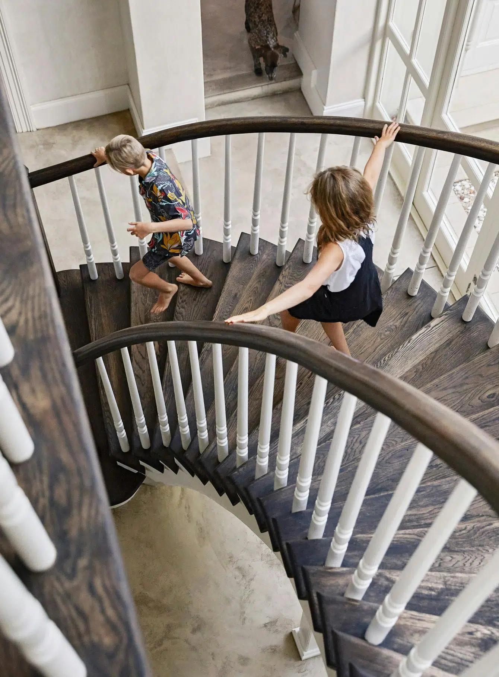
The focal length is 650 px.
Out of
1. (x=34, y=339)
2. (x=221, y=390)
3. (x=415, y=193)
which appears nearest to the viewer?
(x=34, y=339)

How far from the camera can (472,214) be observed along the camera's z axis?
2.44 meters

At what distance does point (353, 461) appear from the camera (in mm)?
2186

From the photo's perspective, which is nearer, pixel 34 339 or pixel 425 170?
pixel 34 339

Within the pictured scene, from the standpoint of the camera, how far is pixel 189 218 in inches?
114

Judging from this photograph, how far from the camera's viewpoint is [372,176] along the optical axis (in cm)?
249

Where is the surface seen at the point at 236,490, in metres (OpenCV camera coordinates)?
(-0.05, 0.53, 2.29)

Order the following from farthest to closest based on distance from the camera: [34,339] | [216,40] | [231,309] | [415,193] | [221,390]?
[216,40]
[415,193]
[231,309]
[221,390]
[34,339]

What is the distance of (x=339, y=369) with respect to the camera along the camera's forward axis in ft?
4.26

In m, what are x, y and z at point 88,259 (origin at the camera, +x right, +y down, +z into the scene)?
(-0.81, -0.40, 3.28)

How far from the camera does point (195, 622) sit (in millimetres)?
3535

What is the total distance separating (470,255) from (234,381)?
189 centimetres

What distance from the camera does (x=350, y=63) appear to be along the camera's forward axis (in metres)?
4.69

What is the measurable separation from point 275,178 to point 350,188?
272 cm

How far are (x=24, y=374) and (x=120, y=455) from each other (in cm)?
229

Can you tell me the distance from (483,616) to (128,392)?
202 cm

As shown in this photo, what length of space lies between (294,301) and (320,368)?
77cm

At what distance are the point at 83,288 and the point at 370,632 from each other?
2463 mm

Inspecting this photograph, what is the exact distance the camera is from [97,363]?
2.46 meters

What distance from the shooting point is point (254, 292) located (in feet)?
10.3

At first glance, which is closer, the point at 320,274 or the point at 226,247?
the point at 320,274

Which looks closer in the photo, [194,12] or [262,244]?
[262,244]

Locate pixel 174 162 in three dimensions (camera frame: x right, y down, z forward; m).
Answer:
(-0.56, -1.32, 4.89)
